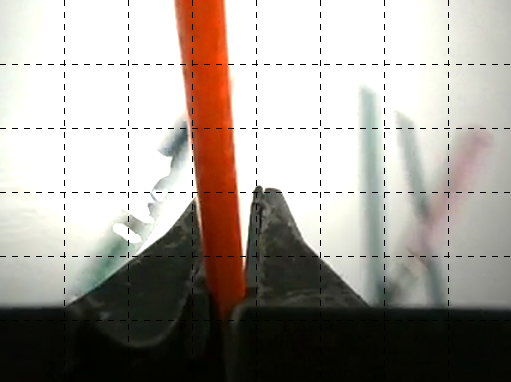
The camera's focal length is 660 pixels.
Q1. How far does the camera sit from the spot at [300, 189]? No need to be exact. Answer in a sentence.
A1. The photo places the spot at [300, 189] at a depth of 42 cm.

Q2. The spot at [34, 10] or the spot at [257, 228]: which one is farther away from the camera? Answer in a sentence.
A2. Of the spot at [34, 10] and the spot at [257, 228], the one sitting further away is the spot at [34, 10].

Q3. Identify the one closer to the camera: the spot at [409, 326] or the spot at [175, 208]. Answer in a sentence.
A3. Of the spot at [175, 208] and the spot at [409, 326], the one nearer the lens is the spot at [409, 326].

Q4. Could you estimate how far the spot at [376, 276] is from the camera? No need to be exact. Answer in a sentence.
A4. Relative to the camera, the spot at [376, 276] sits at a depth of 43 cm.

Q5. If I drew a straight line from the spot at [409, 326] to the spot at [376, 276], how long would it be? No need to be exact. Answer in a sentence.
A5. Between the spot at [409, 326] and the spot at [376, 276], the distance is 41 cm.

